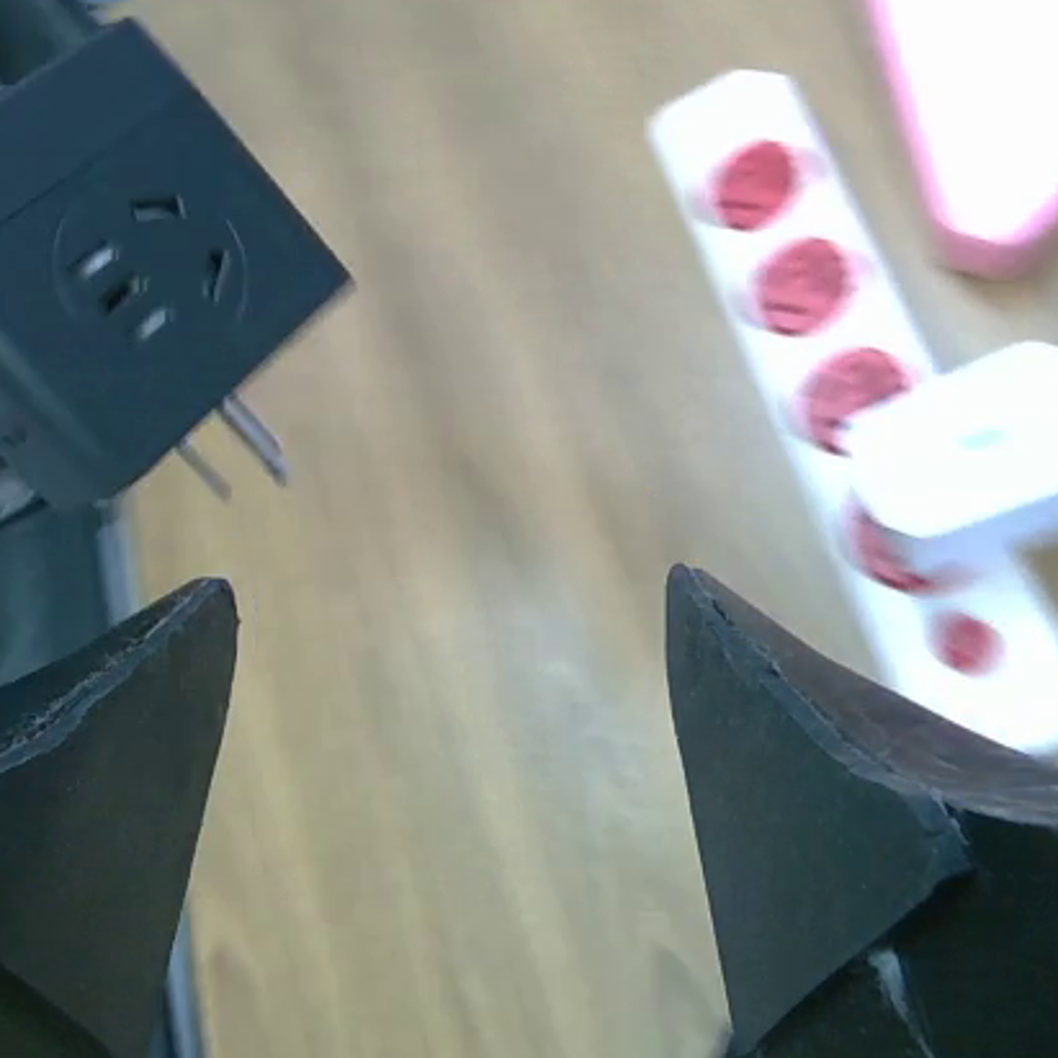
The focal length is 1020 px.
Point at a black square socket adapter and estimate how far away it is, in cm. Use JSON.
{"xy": [86, 250], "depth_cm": 16.0}
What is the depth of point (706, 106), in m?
0.378
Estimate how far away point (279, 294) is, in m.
0.175
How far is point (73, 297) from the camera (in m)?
0.159
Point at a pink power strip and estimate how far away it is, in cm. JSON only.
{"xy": [1048, 3], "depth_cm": 31.7}
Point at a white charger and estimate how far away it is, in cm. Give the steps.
Position in the image: (989, 462)
Edge pixels: (958, 370), (1029, 544)
Size in pixels = √((1029 - 958)² + (544 - 370)²) = 188 px
Actual size ≈ 4.6 cm
Depth = focal length × actual size / size in pixels = 1020 × 4.6 / 188 = 25.0 cm
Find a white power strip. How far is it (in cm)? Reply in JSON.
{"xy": [974, 647], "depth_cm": 27.8}
